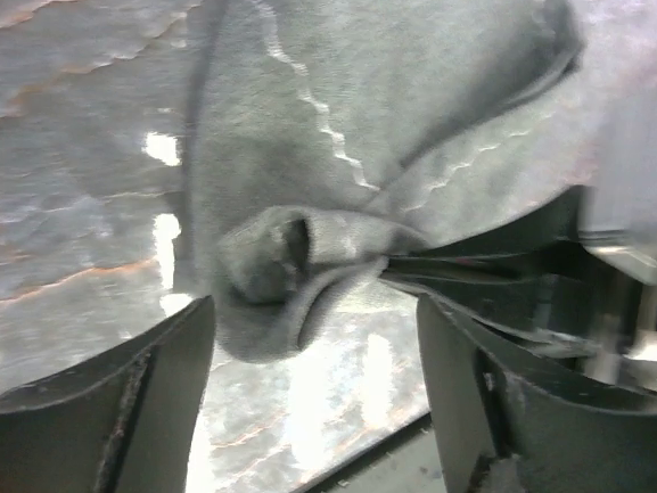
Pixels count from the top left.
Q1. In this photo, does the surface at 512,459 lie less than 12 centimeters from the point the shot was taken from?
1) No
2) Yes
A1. 2) Yes

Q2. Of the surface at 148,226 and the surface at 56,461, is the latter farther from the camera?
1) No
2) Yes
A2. 1) No

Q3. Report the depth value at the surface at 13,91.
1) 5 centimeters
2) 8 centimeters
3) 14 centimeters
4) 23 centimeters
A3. 3) 14 centimeters

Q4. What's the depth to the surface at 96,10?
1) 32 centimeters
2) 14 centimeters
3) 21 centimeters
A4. 2) 14 centimeters

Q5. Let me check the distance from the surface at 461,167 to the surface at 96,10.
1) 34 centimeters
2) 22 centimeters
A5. 2) 22 centimeters

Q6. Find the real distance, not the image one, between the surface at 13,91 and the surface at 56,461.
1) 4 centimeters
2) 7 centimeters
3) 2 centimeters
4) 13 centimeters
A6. 4) 13 centimeters

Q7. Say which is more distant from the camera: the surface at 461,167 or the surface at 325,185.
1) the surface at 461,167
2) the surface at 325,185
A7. 1) the surface at 461,167

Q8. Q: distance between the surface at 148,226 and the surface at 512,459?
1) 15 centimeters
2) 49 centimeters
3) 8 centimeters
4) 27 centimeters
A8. 1) 15 centimeters

